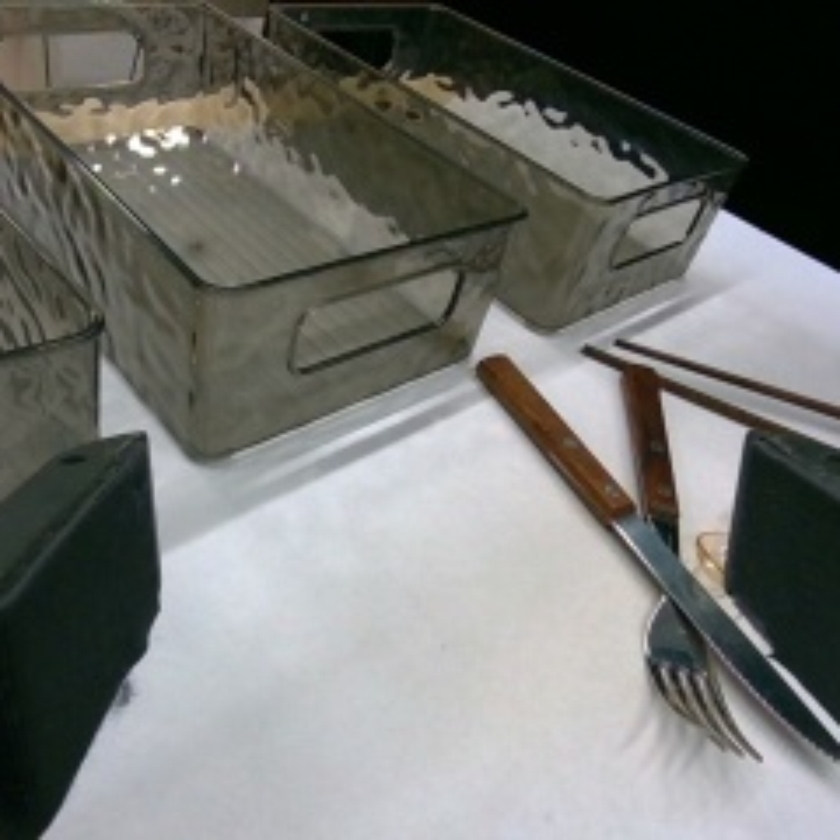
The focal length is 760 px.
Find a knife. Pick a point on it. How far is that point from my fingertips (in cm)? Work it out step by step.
Where the fingertips would meet: pixel (449, 471), depth ≈ 11.4 cm
Knife: pixel (610, 502), depth ≈ 28.9 cm
Ahead = object depth - fingertip depth = 28.9 - 11.4 = 17.5 cm
Right of the fingertips ≈ 7.6 cm
Down from the fingertips ≈ 2.3 cm
Straight-line distance = √(ahead² + right² + down²) = √(17.5² + 7.6² + 2.3²) = 19.2 cm
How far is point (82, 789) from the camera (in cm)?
18.8
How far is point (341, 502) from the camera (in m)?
0.276
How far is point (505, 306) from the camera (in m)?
0.398
